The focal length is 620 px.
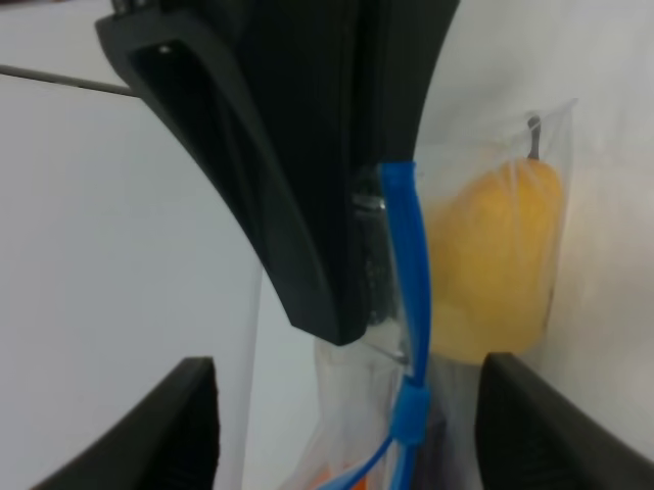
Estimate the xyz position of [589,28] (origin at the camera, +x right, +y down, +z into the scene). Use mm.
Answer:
(118, -102, 289)

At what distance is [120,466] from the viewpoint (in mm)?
84

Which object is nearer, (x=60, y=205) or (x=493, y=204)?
(x=493, y=204)

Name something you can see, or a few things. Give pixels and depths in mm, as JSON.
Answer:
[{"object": "yellow pear", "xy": [495, 264], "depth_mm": 245}, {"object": "blue strip", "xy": [408, 264], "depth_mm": 114}]

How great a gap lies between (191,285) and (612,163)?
38.2 cm

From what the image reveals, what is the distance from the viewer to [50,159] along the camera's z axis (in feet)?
1.707

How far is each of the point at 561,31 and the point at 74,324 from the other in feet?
1.397

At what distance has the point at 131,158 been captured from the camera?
54.1cm

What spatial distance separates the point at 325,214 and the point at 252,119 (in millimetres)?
23

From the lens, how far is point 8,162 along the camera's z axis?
508 millimetres

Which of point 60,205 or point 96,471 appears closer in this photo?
point 96,471

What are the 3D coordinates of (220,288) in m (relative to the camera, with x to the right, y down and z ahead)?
(-0.103, 0.036, 0.567)

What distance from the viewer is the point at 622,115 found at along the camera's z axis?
0.276m

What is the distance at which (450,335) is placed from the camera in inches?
10.16

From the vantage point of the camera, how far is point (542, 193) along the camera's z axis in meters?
0.259

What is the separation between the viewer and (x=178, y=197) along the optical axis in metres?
0.554

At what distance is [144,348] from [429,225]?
35.7 cm

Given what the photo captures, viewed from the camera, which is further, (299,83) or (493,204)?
(493,204)
